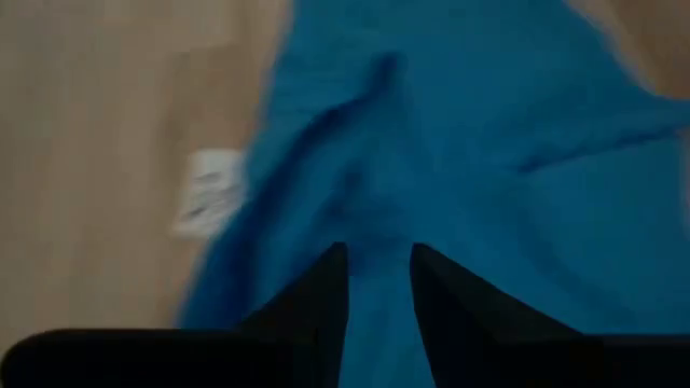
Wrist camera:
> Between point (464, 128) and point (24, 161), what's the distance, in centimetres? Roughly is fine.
25 cm.
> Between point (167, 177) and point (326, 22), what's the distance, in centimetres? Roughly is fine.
14 cm.
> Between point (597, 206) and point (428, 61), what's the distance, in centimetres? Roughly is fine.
12 cm.
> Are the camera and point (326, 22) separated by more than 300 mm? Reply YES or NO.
NO.
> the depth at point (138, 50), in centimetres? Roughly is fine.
23 cm.
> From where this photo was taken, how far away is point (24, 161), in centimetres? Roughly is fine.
20 cm.
